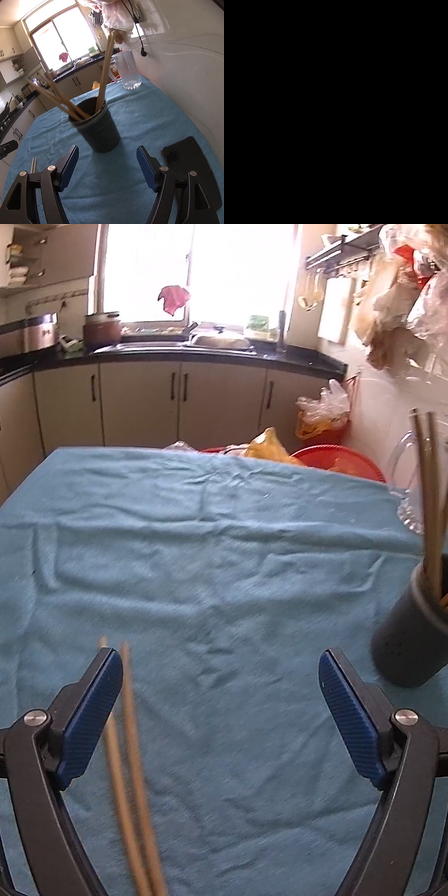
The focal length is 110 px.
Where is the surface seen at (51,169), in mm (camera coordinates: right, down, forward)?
(-47, 44, 64)

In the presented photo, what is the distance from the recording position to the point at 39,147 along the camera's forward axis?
0.315 m

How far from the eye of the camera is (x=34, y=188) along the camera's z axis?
0.051 meters

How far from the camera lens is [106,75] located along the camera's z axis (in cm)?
16.4

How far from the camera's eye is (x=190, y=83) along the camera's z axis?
0.293m

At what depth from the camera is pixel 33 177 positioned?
55 millimetres

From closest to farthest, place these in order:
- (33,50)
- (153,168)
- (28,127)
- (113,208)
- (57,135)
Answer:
1. (153,168)
2. (113,208)
3. (57,135)
4. (28,127)
5. (33,50)

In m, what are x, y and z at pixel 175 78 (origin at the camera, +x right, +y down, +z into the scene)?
(0.274, -0.150, 0.382)

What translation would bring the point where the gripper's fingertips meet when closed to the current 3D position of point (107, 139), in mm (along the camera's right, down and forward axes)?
(-4, 8, 78)

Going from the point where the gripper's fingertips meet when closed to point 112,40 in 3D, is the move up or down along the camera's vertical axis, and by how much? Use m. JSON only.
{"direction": "up", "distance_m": 0.160}

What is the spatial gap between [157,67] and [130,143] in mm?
473

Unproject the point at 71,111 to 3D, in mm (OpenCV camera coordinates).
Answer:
(-81, -2, 199)

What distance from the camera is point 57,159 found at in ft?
0.808

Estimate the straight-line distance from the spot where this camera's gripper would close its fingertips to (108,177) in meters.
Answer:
0.089

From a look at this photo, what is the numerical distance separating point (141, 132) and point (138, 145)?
0.036 m

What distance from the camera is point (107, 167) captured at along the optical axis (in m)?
0.191

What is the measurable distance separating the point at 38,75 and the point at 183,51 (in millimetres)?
2299

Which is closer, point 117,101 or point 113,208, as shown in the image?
point 113,208

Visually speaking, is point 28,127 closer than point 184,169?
No

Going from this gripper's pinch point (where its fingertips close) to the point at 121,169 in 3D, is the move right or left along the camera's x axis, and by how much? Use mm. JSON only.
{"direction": "right", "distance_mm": 24}

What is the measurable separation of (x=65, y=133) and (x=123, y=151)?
21.9 centimetres

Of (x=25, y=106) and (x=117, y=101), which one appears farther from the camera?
(x=25, y=106)

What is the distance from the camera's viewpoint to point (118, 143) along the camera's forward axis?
0.231m

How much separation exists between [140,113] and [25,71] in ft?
7.903

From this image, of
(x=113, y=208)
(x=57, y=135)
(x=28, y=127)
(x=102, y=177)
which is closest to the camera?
(x=113, y=208)

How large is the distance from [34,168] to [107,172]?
252 mm

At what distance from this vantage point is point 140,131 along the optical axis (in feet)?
0.777
